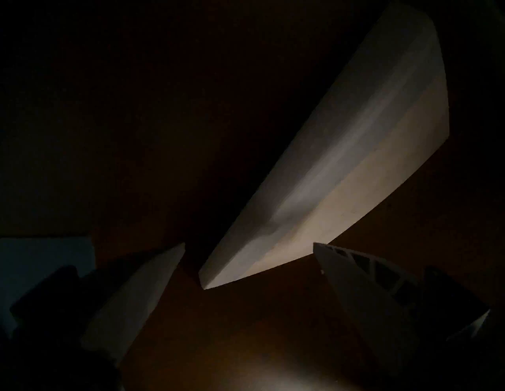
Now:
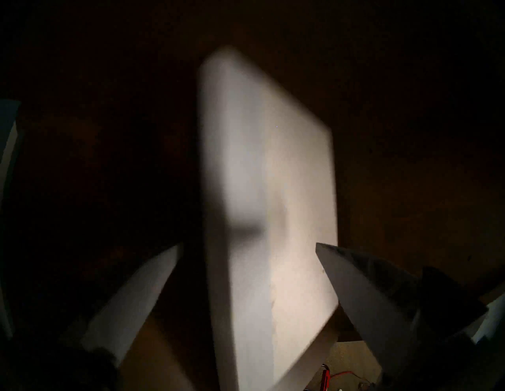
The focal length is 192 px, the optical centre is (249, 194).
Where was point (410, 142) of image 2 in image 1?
[434, 194]
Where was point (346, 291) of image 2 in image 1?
on the gripper
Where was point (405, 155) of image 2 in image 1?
[429, 210]
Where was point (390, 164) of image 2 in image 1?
[413, 221]
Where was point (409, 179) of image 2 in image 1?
[434, 237]
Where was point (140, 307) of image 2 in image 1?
on the gripper
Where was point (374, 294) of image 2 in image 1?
on the gripper
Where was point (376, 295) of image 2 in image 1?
on the gripper
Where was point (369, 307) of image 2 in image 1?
on the gripper
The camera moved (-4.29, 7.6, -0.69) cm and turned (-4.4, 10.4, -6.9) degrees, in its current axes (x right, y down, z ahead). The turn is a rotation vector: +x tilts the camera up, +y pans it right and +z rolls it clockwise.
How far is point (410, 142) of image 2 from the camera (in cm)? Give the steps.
Same point in image 1: (434, 194)
Lens distortion: too large to triangulate
Depth ≈ 22.4 cm
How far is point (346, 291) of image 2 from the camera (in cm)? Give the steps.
Same point in image 1: it moves with the camera, so can't triangulate
Depth ≈ 7.8 cm
